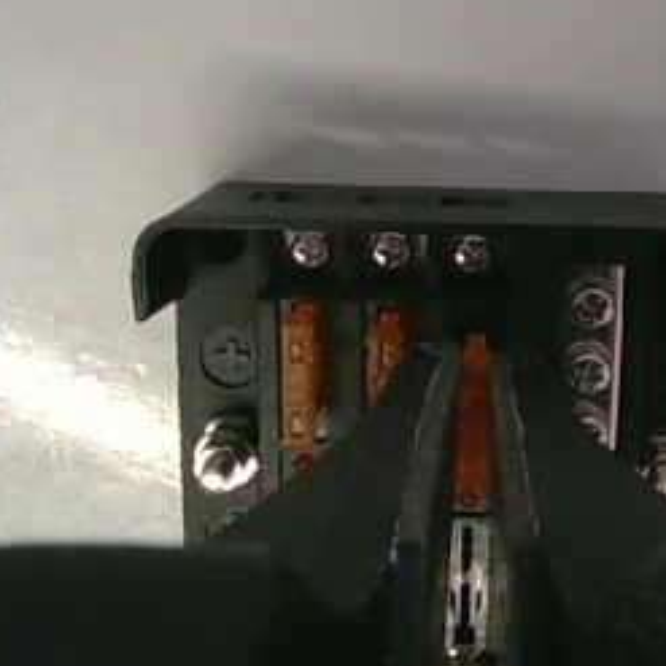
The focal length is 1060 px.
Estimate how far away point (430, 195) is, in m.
0.171
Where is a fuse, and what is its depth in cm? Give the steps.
Pixel: (303, 354)
Endpoints: (300, 303), (300, 443)
Size in pixels = 443 - 303 = 140 px
Real size ≈ 2.3 cm
Depth = focal length · real size / size in pixels = 1060 · 2.3 / 140 = 17.4 cm
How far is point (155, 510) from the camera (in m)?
0.188
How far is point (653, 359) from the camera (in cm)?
17.6
